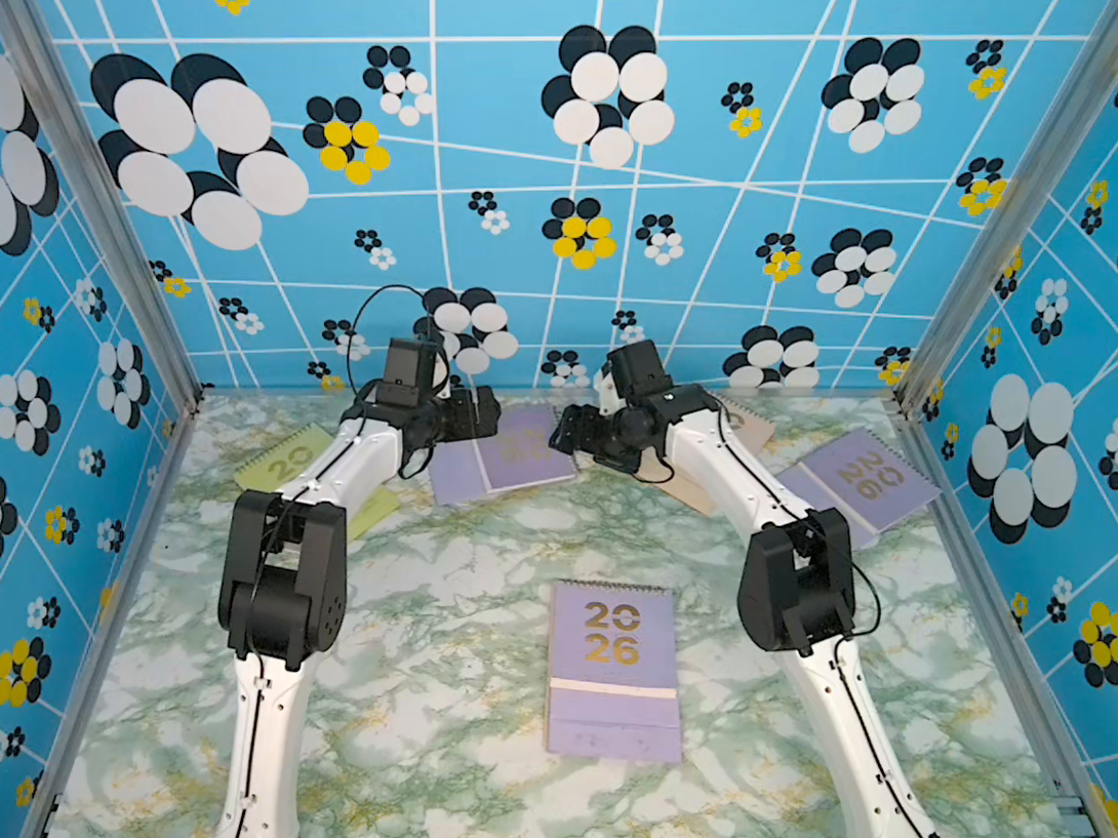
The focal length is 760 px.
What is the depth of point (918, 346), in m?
1.187
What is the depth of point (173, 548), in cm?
104.4
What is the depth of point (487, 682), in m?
0.923
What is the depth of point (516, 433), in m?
1.161
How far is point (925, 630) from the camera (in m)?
0.965
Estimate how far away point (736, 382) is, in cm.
125.6
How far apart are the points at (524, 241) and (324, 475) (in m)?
0.532
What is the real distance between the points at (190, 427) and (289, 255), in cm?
35.1
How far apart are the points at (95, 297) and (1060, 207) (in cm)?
124.1
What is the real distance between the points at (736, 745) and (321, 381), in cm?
83.2
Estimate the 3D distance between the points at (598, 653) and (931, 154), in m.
0.760
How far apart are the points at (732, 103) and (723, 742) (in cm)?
76.0
